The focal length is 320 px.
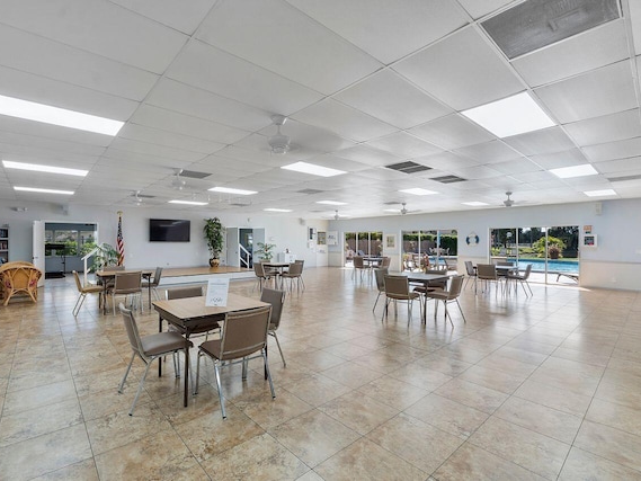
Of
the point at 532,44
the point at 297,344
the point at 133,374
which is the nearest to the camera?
the point at 532,44

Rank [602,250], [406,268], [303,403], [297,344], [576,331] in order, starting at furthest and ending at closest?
[406,268]
[602,250]
[576,331]
[297,344]
[303,403]

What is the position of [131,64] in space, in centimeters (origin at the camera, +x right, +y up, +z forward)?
(-137, 127, 229)

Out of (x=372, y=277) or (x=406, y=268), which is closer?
(x=372, y=277)

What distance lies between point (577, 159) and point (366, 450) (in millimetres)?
5268

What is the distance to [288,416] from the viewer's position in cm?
260

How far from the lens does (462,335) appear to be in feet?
16.2

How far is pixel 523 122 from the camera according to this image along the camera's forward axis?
3562mm

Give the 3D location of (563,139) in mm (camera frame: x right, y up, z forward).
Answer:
(2956, 1235, 4085)

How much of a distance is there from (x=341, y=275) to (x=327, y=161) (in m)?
8.84

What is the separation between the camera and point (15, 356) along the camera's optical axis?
12.4 feet

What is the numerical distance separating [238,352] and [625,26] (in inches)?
137

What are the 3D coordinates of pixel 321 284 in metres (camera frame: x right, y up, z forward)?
(0.02, -1.44, 10.66)

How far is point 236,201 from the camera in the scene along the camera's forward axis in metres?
9.88

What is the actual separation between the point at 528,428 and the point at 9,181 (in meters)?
9.42

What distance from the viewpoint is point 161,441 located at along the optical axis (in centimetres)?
223

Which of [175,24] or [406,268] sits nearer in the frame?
[175,24]

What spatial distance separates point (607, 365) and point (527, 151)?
2.81 metres

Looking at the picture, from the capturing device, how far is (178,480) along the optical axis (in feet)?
6.09

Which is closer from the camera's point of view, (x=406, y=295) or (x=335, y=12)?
(x=335, y=12)

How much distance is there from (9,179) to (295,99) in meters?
6.94

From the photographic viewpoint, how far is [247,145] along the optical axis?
429 cm

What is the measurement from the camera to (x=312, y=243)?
17.3 meters
